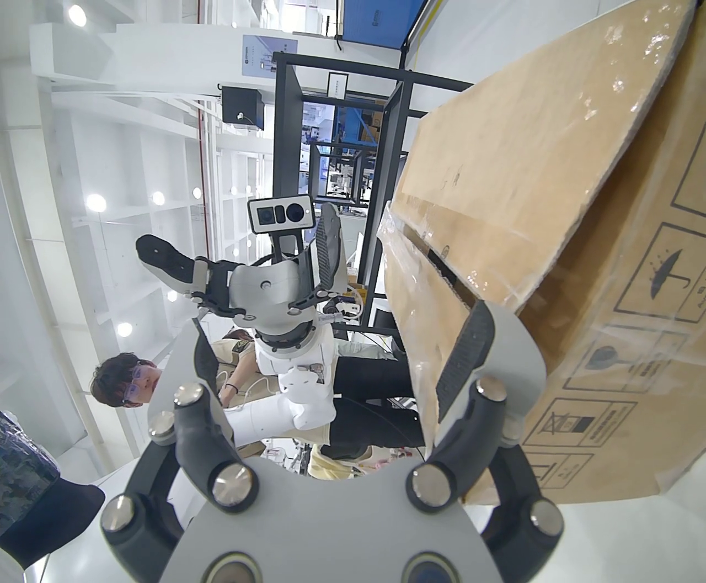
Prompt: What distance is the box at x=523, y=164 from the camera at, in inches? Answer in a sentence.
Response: The distance between the camera and the box at x=523, y=164 comes out to 4.7 in.

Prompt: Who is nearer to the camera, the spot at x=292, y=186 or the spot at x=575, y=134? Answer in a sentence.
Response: From the camera's viewpoint, the closer of the spot at x=292, y=186 and the spot at x=575, y=134 is the spot at x=575, y=134.

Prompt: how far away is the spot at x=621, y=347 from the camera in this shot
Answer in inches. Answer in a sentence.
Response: From the viewpoint of this photo, the spot at x=621, y=347 is 3.9 in away.

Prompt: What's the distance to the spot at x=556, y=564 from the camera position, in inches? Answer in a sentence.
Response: The range from the camera to the spot at x=556, y=564 is 9.2 in.

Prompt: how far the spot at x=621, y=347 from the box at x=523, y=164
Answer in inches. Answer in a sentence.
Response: The estimated distance from the box at x=523, y=164 to the spot at x=621, y=347 is 3.5 in.

